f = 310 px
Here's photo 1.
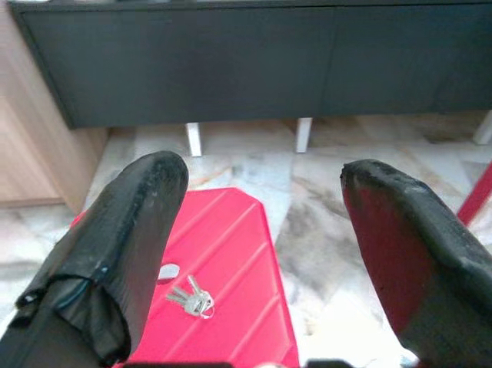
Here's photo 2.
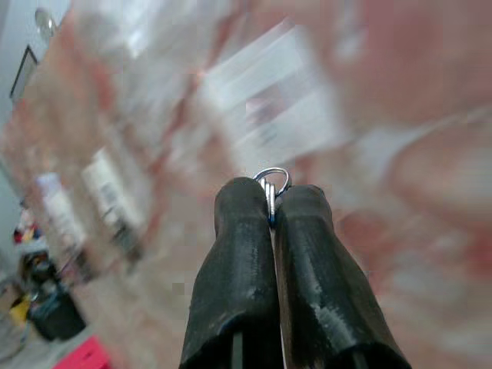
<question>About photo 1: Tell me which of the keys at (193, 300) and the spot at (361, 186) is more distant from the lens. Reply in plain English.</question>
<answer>The keys at (193, 300) sits farther back.</answer>
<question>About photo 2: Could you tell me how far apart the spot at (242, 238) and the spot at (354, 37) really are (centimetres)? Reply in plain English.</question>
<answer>Estimated: 17.4 centimetres.</answer>
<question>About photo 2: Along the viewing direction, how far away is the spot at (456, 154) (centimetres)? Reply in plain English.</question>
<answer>It's roughly 18.1 centimetres from the lens.</answer>
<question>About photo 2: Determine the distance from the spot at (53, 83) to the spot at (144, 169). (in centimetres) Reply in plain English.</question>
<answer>About 21.3 centimetres, straight-line.</answer>
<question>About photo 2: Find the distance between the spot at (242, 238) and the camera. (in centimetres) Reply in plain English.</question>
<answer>It's about 6.8 centimetres away.</answer>
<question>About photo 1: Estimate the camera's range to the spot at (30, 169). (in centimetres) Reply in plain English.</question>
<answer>83.2 centimetres from the camera.</answer>
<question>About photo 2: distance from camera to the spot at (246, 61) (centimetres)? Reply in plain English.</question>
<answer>Close to 24.2 centimetres.</answer>
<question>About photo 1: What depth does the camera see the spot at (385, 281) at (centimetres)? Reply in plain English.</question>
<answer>I'd say 7.7 centimetres.</answer>
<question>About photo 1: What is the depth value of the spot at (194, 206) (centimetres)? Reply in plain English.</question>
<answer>Somewhere near 42.9 centimetres.</answer>
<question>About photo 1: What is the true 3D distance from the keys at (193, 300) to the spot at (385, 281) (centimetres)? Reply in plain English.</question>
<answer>Roughly 27.9 centimetres in a straight line.</answer>
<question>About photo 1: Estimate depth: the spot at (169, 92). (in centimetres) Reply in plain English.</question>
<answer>Depth: 89.1 centimetres.</answer>
